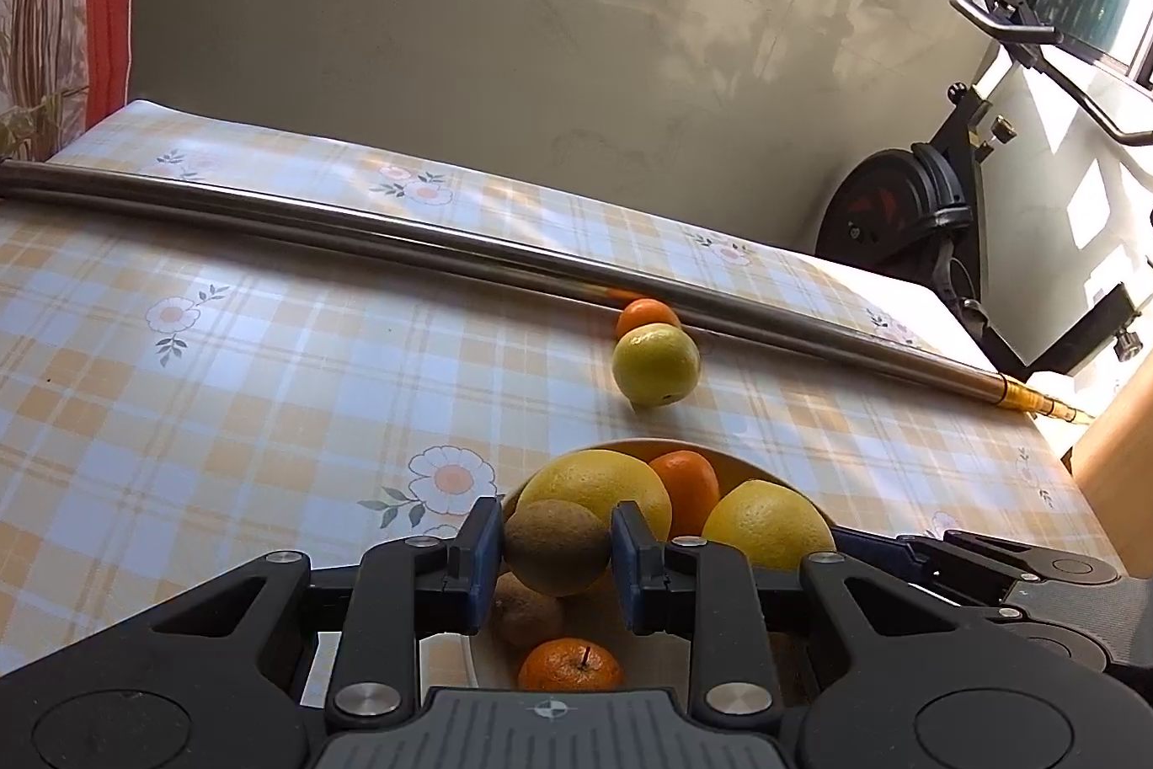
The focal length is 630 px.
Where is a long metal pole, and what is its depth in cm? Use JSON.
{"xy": [397, 232], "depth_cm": 37.2}
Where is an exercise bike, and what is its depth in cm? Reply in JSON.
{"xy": [935, 199], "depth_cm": 111.2}
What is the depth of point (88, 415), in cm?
23.2
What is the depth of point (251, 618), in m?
0.074
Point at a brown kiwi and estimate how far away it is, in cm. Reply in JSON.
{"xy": [556, 548], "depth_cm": 13.1}
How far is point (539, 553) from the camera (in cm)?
13.2
